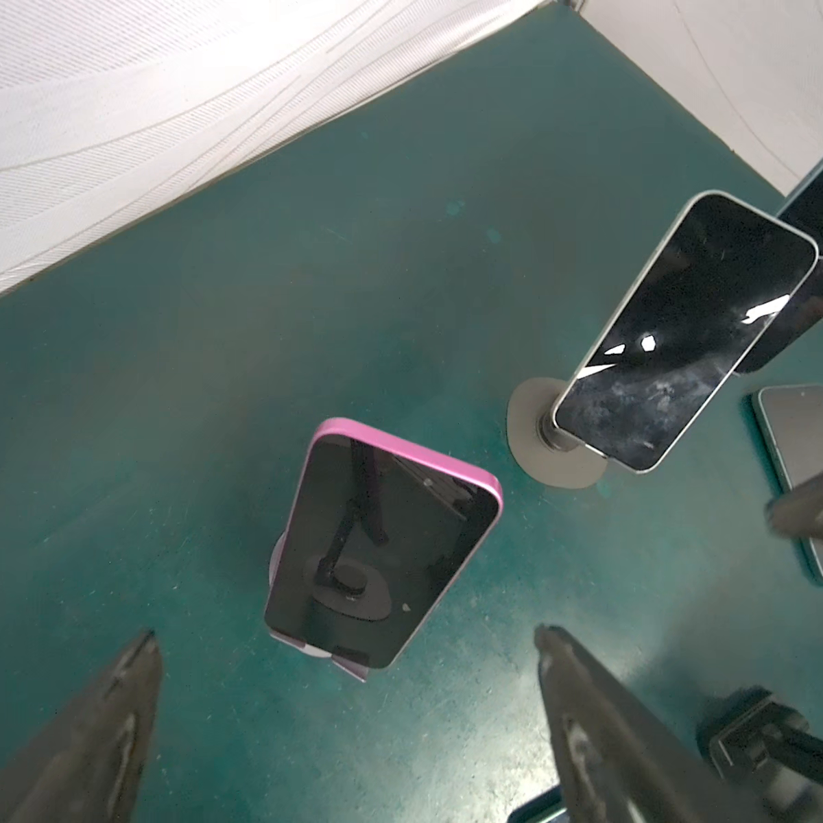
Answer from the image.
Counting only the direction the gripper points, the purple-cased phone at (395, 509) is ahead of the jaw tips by 7.0 cm.
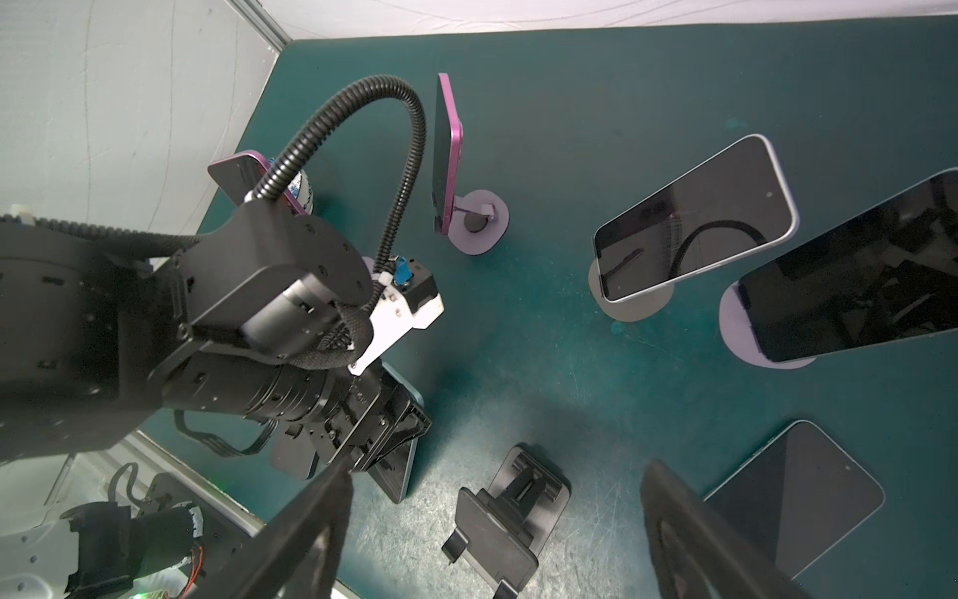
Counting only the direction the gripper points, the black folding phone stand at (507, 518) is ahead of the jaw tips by 8.7 cm.
